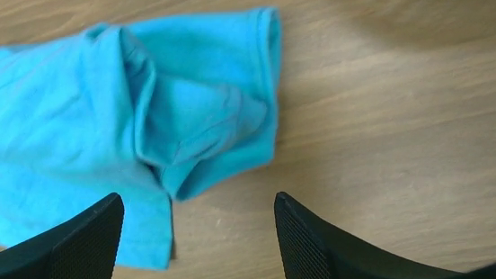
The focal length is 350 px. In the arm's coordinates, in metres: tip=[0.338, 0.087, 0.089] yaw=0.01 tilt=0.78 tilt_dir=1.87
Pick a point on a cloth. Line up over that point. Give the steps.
Cloth: pixel (149, 111)
Going straight down, the gripper lands at: (229, 173)
Error right in the picture: about -0.033 m
Error up in the picture: about 0.037 m
Picture right, in the arm's axes = (cos(yaw), sin(yaw)) = (cos(0.01), sin(0.01)) = (1.000, 0.010)
Picture up, in the arm's axes = (-sin(yaw), cos(yaw)) = (-0.010, 1.000)
Move = error right * picture right + error up * picture up = -0.033 * (1.000, 0.010) + 0.037 * (-0.010, 1.000) = (-0.033, 0.037) m
Goal = tip + move = (0.338, 0.087) + (-0.033, 0.037) = (0.305, 0.124) m
Length of the move = sqrt((-0.033)^2 + 0.037^2) = 0.050 m
Lined up to begin with (within 0.02 m)? 0.050 >= 0.02, so no
